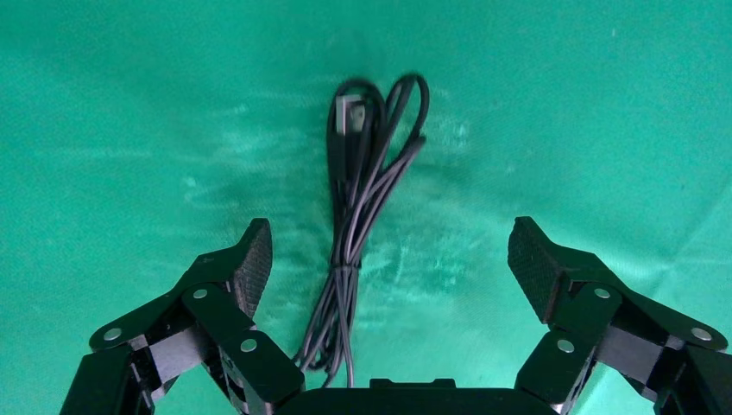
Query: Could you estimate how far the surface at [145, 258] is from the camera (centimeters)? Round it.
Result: 16 cm.
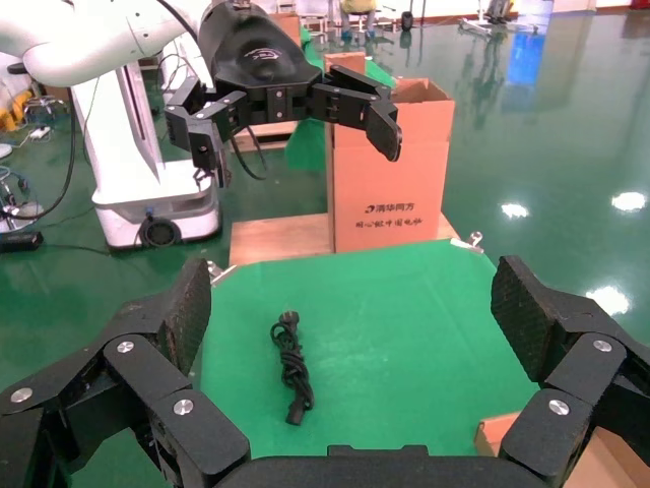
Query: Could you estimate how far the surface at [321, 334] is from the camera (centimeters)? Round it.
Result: 78 cm.
